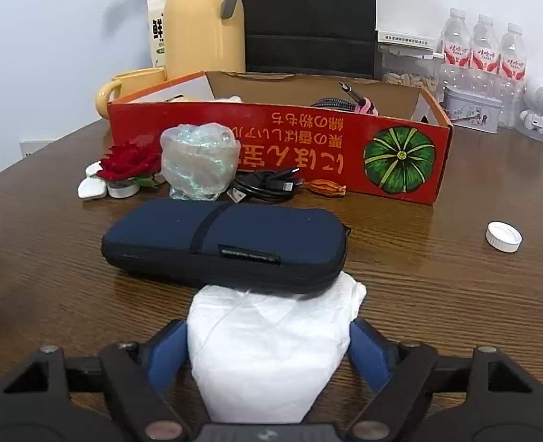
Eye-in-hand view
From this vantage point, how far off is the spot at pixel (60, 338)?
Roughly 0.157 metres.
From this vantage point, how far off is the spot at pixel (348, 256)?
Roughly 0.220 metres.
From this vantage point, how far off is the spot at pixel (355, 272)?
Roughly 0.208 metres.
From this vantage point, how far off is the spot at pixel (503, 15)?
Roughly 0.520 metres.
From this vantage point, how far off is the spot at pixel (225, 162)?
Roughly 0.266 metres.
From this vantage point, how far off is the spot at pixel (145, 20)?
Roughly 0.758 metres.
